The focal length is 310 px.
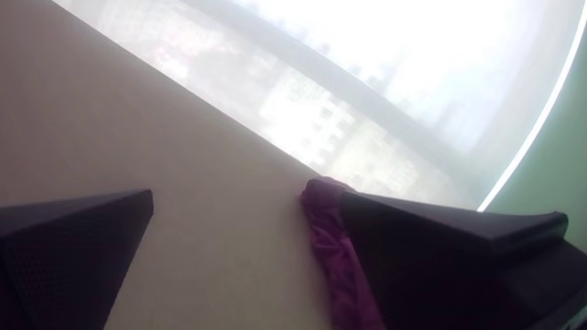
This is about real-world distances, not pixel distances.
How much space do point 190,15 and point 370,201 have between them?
0.72m

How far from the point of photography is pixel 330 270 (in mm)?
331

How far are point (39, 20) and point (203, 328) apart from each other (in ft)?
1.93

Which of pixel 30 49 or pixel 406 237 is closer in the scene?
pixel 406 237

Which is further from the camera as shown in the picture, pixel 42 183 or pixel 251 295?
pixel 251 295

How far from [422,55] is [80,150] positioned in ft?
2.22

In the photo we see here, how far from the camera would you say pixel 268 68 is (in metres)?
0.68

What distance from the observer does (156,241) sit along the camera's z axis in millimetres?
236

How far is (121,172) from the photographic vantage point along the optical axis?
0.891 feet

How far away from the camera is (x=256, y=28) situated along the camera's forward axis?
2.127 feet

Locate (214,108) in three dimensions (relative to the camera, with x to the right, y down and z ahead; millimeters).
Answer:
(-146, -103, 549)

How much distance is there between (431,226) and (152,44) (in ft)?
2.61

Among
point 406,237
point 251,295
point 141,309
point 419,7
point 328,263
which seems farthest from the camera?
point 419,7

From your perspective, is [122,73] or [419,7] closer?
[122,73]

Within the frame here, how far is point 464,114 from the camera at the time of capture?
0.66 meters

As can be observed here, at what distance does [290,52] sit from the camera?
66.1cm

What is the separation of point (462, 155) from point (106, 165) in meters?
0.76

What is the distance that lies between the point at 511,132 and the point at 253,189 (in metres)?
0.69

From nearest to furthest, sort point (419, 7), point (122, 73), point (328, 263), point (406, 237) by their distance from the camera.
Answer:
point (406, 237)
point (328, 263)
point (122, 73)
point (419, 7)

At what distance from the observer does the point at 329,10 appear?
0.61 meters

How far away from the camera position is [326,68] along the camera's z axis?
66.7 cm

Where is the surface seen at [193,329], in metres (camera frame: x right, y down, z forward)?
(-0.067, 0.124, 0.192)

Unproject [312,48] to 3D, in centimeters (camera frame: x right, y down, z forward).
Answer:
(4.8, -26.0, 65.3)
